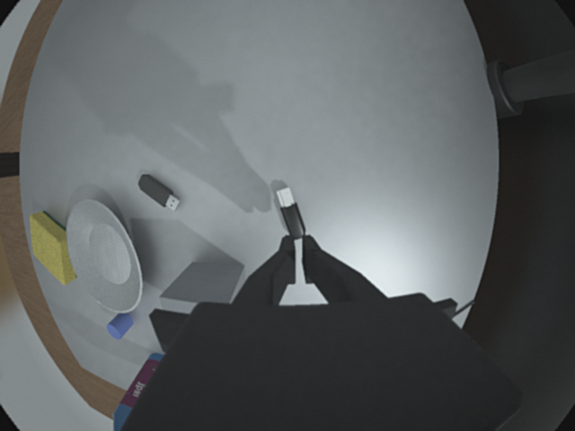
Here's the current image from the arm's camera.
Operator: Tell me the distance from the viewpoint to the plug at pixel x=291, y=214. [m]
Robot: 0.186 m
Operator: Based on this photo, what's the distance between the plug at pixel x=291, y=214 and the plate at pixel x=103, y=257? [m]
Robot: 0.248 m
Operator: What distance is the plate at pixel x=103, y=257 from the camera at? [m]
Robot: 0.201 m
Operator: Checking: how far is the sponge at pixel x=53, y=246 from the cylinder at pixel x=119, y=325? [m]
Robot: 0.149 m
